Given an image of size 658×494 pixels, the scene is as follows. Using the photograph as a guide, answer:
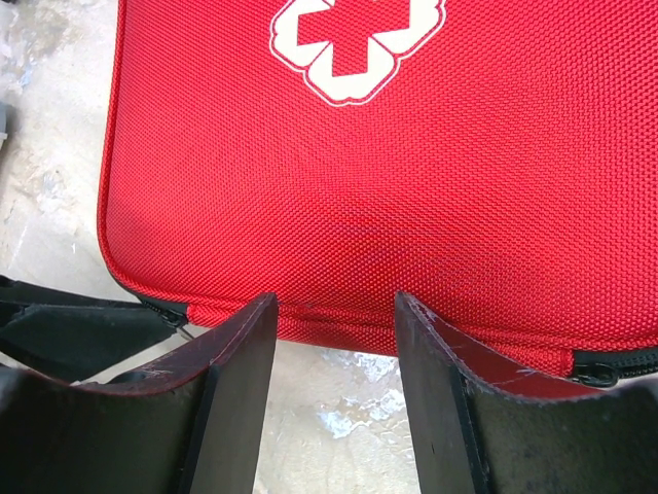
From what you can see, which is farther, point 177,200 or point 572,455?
point 177,200

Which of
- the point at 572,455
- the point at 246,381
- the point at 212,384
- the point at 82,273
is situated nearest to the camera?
the point at 572,455

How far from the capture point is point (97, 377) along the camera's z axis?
256 millimetres

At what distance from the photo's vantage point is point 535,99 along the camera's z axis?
12.8cm

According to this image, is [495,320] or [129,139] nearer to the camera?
[495,320]

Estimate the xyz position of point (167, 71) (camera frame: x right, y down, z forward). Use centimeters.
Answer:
(-7.6, -8.1, 17.9)

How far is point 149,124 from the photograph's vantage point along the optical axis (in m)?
0.182

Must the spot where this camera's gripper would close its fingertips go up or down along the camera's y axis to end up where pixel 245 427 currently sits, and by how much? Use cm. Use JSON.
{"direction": "down", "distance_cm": 2.6}

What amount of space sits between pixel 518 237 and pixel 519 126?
0.036 meters

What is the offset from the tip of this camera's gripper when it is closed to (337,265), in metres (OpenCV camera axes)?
(0.002, -0.014, 0.001)

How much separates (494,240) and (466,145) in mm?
33

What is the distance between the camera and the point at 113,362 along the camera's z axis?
210mm

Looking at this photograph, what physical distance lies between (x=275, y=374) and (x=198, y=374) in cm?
19.8

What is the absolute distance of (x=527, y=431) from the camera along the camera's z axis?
0.049 meters

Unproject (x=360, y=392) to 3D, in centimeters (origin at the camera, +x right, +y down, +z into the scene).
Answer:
(1.4, 8.4, 24.5)

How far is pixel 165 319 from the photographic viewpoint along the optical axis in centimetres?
19.3

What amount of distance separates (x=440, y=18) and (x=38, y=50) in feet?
1.286

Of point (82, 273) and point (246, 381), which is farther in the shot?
point (82, 273)

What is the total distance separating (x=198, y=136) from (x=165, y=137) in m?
0.019

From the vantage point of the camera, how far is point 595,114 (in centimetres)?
12.3

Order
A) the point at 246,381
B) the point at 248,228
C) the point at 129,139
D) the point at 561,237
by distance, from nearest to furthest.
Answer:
the point at 246,381 < the point at 561,237 < the point at 248,228 < the point at 129,139

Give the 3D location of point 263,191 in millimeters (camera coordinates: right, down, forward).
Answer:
(-29, -24, 159)

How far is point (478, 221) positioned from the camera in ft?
0.438

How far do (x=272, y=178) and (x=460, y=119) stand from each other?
7.2cm

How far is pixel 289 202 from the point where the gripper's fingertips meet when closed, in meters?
0.042

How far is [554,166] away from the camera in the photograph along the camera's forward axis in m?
0.126

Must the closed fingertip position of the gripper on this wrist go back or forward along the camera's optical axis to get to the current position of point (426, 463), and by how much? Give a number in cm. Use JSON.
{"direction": "back", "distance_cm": 5.1}
